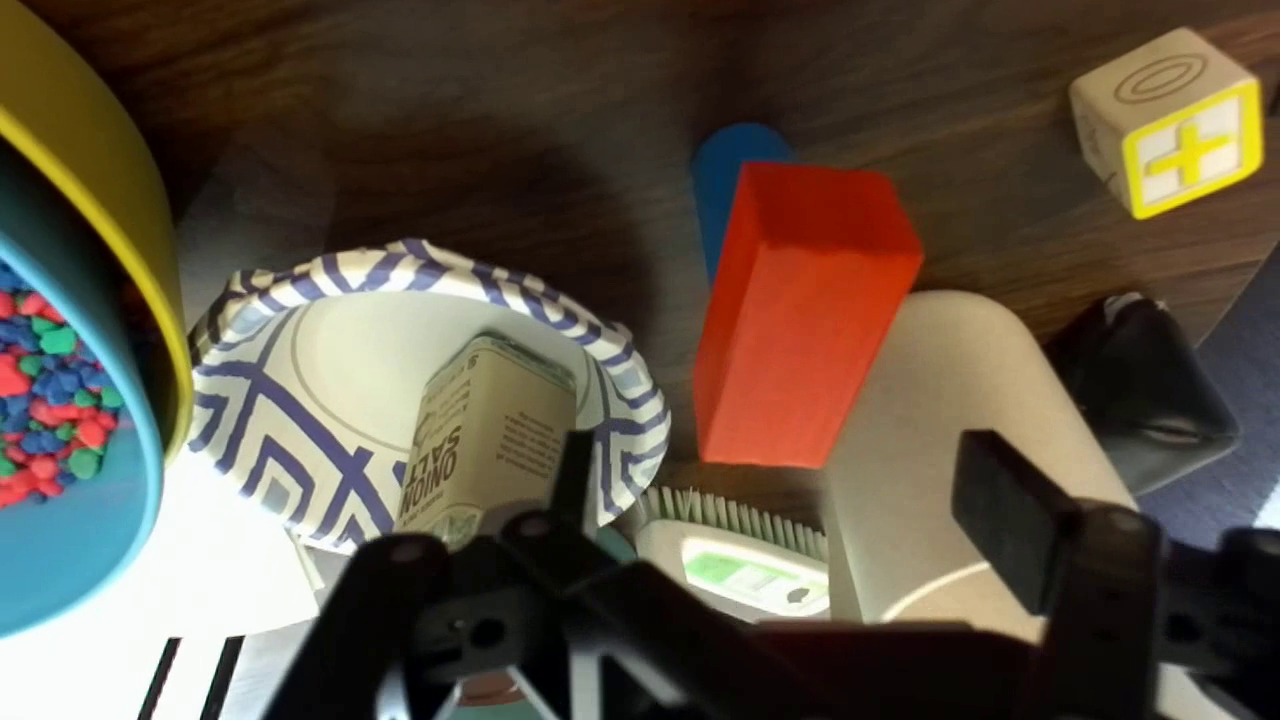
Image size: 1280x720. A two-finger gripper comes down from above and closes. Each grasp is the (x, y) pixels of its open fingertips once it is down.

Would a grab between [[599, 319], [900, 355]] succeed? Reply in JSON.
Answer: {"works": true}

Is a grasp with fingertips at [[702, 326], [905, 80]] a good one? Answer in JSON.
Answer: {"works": false, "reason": "finger_hits_object"}

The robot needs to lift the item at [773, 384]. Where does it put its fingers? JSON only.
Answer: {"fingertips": [[611, 295], [915, 313]]}

